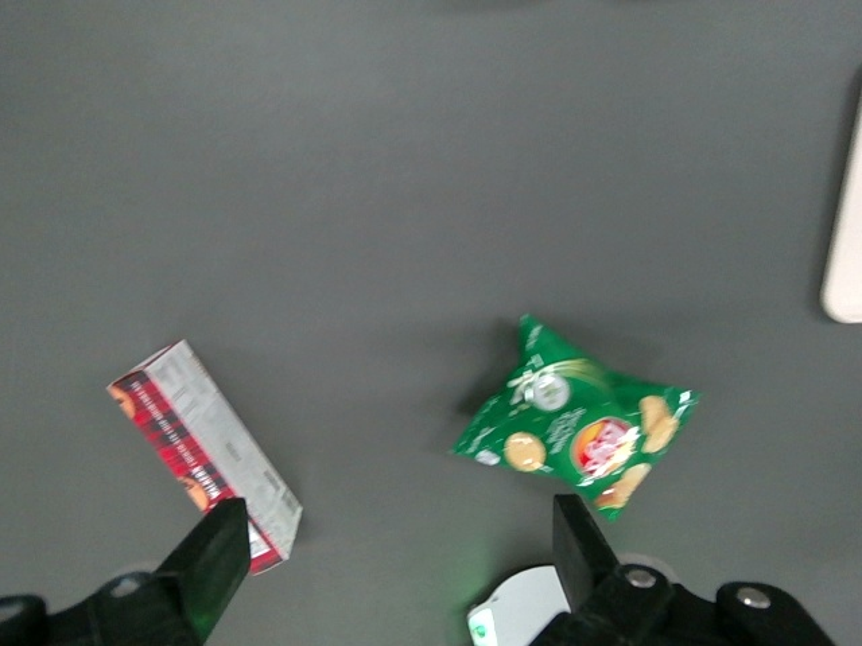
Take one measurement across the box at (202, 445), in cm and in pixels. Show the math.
Actual span ≈ 24.4 cm
Edges: (143, 361), (284, 560)
Apparent span = √((284 − 143)² + (560 − 361)²) = 244 px
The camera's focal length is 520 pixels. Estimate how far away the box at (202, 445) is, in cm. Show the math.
Depth = focal length × actual span ÷ apparent span = 520 × 24.4 ÷ 244 = 52.0 cm
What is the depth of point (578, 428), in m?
0.502
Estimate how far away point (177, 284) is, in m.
0.527
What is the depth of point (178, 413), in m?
0.489
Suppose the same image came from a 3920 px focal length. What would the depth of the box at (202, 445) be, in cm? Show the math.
Depth = focal length × actual span ÷ apparent span = 3920 × 24.4 ÷ 244 = 392.0 cm
